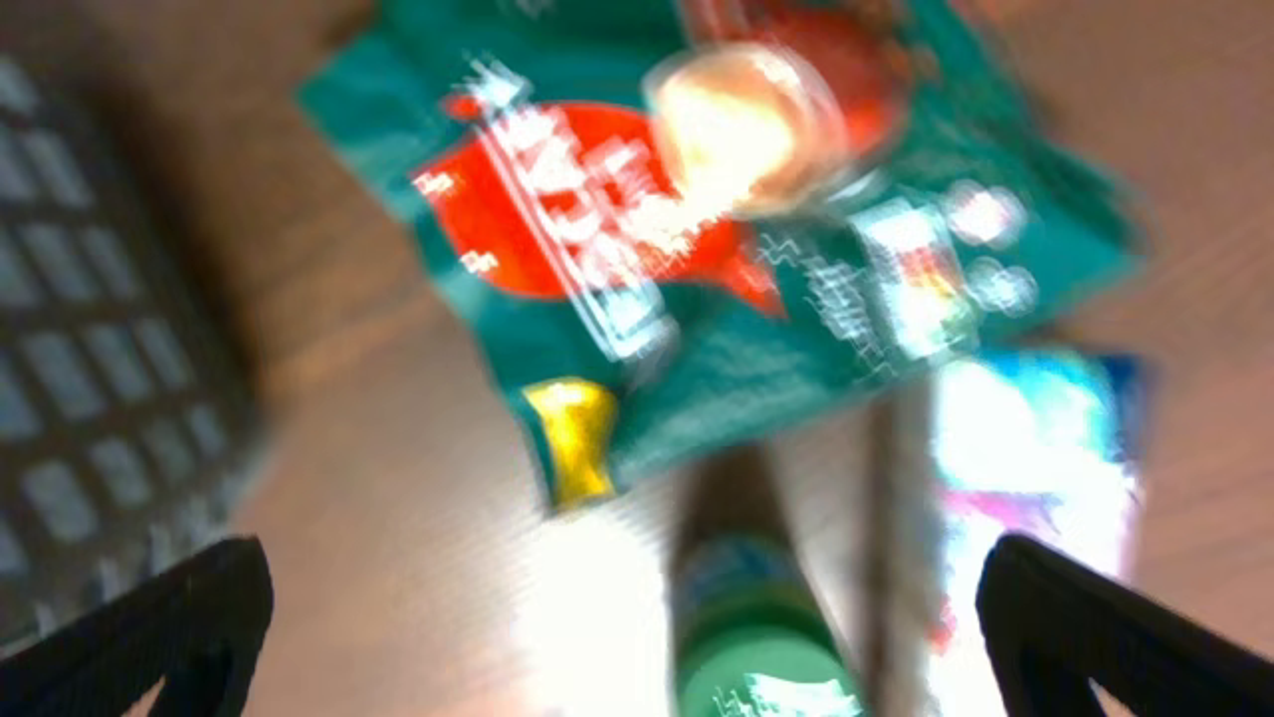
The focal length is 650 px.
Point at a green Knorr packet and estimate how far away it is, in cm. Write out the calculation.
Position in the image: (741, 202)
Edges: (434, 281), (982, 44)
Size in the image = sqrt((982 - 434)**2 + (281 - 44)**2) = 597 px
Physical size ~ 20.5 cm
Depth = focal length * physical size / size in the image = 650 * 20.5 / 597 = 22.3 cm
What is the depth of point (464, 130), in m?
0.23
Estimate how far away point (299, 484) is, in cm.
30.2
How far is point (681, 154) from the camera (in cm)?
20.7
